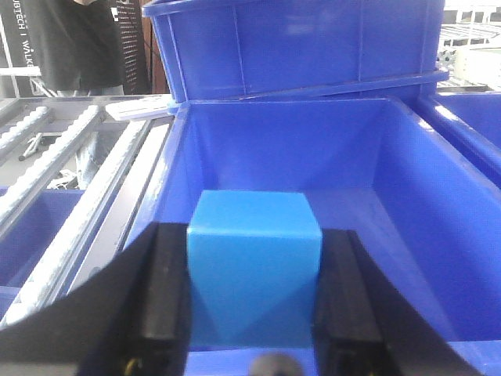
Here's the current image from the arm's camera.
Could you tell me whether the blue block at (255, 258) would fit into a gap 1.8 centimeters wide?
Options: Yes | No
No
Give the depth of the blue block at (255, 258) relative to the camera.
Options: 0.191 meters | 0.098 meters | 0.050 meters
0.098 meters
